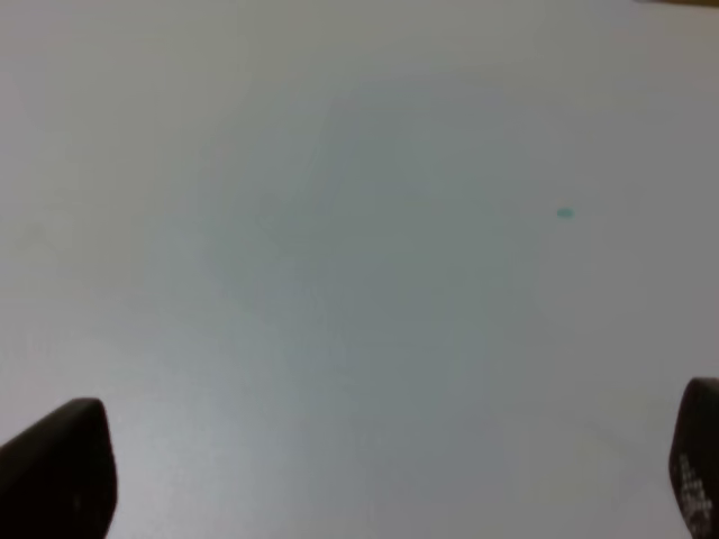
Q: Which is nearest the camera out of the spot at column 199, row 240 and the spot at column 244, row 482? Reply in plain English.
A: The spot at column 244, row 482, I think.
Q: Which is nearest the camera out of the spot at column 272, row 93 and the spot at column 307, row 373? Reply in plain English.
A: The spot at column 307, row 373, I think.
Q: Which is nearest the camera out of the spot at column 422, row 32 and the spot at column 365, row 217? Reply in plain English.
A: The spot at column 365, row 217, I think.
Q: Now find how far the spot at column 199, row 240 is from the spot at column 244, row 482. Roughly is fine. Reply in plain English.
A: Looks like 16 cm.
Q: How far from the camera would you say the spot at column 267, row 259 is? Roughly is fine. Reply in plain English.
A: It's roughly 41 cm from the lens.
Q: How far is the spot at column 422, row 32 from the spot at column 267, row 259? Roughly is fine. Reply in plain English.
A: approx 22 cm
